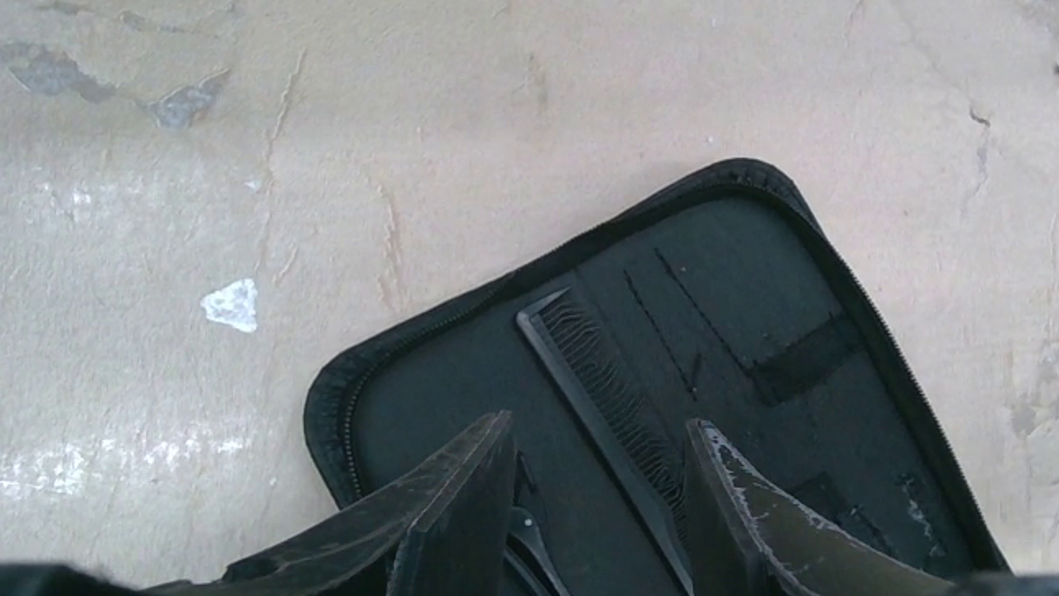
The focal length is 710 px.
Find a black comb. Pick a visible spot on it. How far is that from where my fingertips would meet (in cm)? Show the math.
Where the fingertips would meet: at (596, 434), depth ≈ 14.8 cm
Black comb: at (563, 332), depth ≈ 25.0 cm
Ahead = object depth − fingertip depth = 25.0 − 14.8 = 10.2 cm
Right of the fingertips ≈ -1.7 cm
Down from the fingertips ≈ -1.9 cm
Straight-line distance = √(ahead² + right² + down²) = √(10.2² + (-1.7)² + (-1.9)²) = 10.5 cm
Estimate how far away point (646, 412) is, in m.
0.255
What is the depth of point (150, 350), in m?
0.214
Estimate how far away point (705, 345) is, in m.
0.269
